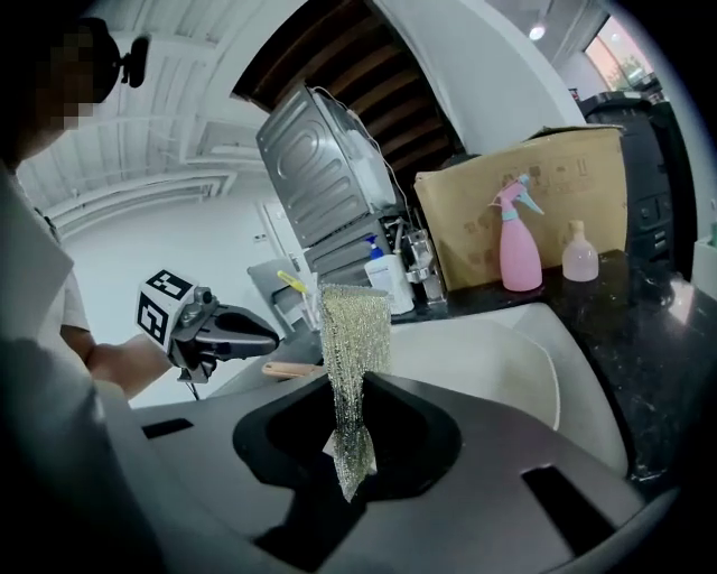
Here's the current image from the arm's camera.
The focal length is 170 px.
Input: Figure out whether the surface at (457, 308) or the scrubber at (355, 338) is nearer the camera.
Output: The scrubber at (355, 338).
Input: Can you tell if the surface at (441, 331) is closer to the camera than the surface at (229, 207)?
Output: Yes.
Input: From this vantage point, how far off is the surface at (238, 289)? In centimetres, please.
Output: 180.2 centimeters.
